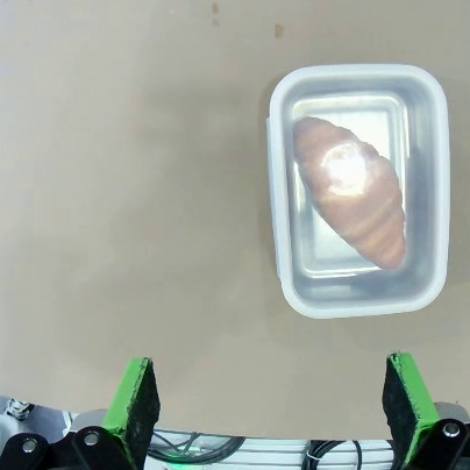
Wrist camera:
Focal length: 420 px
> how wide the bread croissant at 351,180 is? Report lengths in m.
0.067 m
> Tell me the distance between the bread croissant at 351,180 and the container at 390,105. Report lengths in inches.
3.4 in
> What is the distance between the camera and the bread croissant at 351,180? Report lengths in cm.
31.0 cm
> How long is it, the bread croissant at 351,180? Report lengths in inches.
5.0 in
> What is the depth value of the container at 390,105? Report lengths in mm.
335 mm
